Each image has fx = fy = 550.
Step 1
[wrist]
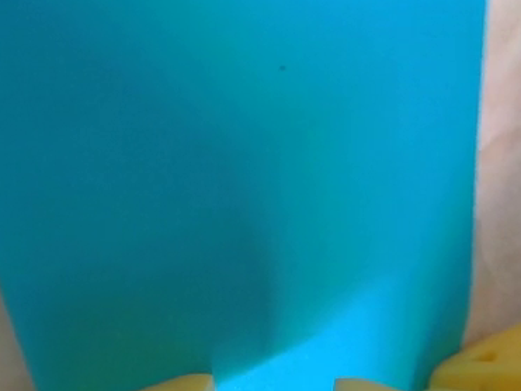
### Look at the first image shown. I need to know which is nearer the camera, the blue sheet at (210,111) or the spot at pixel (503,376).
The blue sheet at (210,111)

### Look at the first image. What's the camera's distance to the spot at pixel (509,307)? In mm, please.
148 millimeters

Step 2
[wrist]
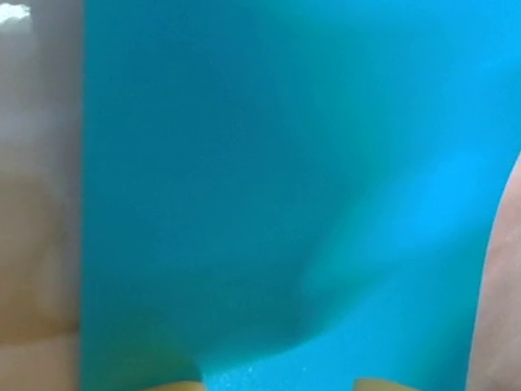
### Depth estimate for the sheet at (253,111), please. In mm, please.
82 millimeters

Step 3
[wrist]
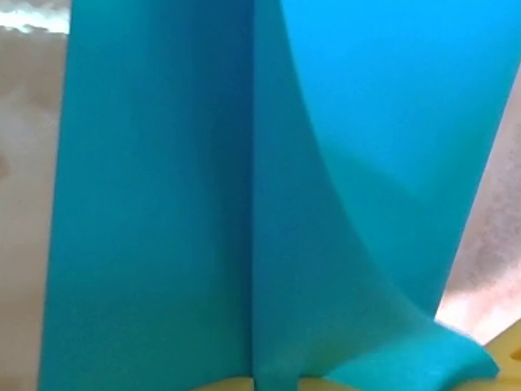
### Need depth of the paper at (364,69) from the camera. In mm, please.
83 millimeters

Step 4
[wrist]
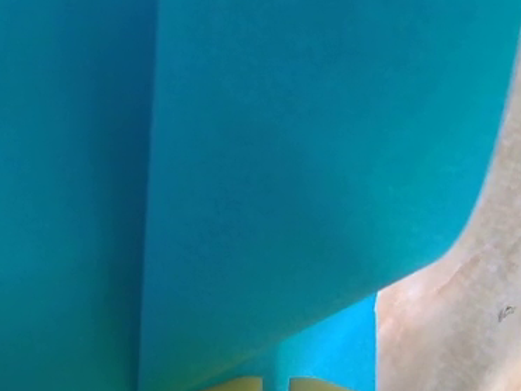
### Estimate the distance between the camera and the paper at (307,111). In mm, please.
80 millimeters

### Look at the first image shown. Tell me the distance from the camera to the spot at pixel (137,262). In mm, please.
80 millimeters

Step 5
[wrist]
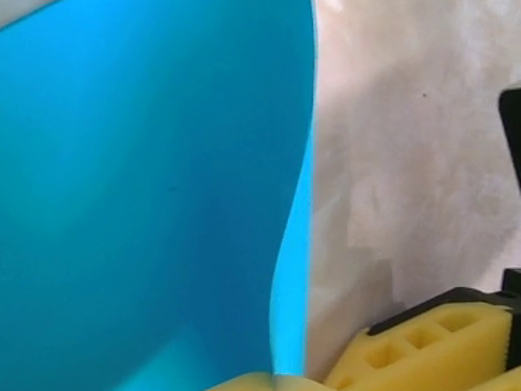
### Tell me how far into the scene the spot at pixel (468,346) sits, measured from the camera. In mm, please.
128 millimeters

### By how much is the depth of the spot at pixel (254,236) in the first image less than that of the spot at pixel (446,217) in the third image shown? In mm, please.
28 millimeters

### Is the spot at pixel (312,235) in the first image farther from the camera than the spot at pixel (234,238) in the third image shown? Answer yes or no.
Yes

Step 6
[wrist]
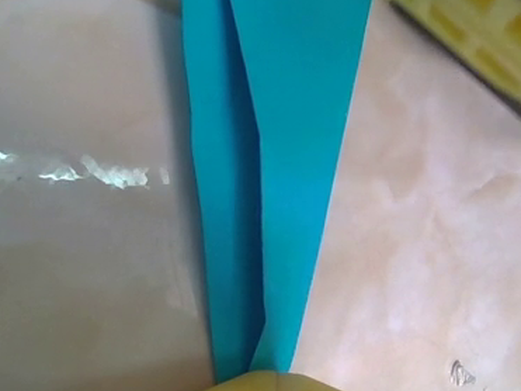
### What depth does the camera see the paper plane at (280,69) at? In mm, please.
89 millimeters

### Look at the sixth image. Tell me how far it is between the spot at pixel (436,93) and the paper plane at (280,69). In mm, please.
46 millimeters

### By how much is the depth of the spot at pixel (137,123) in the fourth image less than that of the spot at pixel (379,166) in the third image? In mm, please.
31 millimeters

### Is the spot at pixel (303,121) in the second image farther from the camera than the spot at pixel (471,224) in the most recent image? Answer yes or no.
No

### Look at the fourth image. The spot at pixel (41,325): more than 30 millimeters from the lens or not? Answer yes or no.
Yes

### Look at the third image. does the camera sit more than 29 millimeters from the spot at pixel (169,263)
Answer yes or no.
Yes

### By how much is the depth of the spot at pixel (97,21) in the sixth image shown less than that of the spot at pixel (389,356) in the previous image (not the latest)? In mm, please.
66 millimeters

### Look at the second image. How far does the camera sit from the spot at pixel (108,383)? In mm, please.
82 millimeters

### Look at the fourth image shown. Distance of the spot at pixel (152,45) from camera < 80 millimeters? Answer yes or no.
Yes

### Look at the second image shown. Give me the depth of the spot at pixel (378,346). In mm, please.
119 millimeters

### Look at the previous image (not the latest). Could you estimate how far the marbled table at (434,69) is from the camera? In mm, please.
188 millimeters

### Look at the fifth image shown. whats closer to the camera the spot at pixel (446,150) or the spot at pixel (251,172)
The spot at pixel (251,172)

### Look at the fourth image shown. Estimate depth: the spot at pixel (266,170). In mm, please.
78 millimeters

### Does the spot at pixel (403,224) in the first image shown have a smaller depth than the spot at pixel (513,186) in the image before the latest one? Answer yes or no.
Yes

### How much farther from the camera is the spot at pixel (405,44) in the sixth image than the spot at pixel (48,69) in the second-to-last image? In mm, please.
20 millimeters

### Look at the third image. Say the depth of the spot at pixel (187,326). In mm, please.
76 millimeters

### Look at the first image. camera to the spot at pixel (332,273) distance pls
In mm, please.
103 millimeters

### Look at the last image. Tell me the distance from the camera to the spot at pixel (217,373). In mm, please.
88 millimeters

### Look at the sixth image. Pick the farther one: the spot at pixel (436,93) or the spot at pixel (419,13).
The spot at pixel (436,93)

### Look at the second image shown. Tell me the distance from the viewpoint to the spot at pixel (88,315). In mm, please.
76 millimeters

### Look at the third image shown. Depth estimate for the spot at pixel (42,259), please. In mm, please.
60 millimeters

